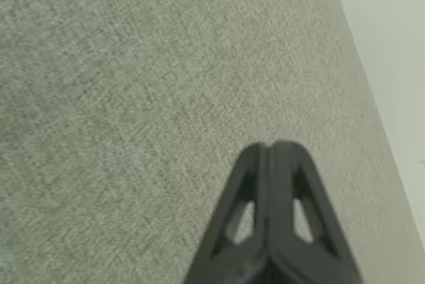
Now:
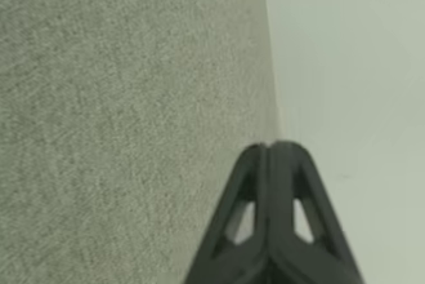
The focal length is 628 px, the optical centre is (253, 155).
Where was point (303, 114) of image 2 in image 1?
[389, 77]
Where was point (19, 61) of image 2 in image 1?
[82, 69]
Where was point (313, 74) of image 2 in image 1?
[400, 33]
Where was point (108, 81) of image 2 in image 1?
[174, 73]
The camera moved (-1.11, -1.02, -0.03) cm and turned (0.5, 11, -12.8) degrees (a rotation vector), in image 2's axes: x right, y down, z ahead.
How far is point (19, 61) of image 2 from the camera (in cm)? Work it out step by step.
Same point in image 1: (82, 69)
Lens distortion: small
Without the rotation = (82, 69) rotated by (-0.5, -11, 12.8) degrees = (-30, 16)
Shift in x = -30 - 19 = -49 px
Pixels from centre = -30 - 253 = -283 px
Depth = (focal length * move right - pixels from centre * move ahead) / shift = (628 * (-1.11) - (-283) * (-0.03)) / (-49) = (-697.08 - 8.49) / (-49) = -705.57 / (-49) = 14.4 cm
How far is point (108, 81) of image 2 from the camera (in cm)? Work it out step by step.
Same point in image 1: (174, 73)
Lens distortion: small
Without the rotation = (174, 73) rotated by (-0.5, -11, 12.8) degrees = (69, 45)
Shift in x = 69 - 108 = -39 px
Pixels from centre = 69 - 253 = -184 px
Depth = (focal length * move right - pixels from centre * move ahead) / shift = (628 * (-1.11) - (-184) * (-0.03)) / (-39) = (-697.08 - 5.52) / (-39) = -702.6 / (-39) = 18.0 cm
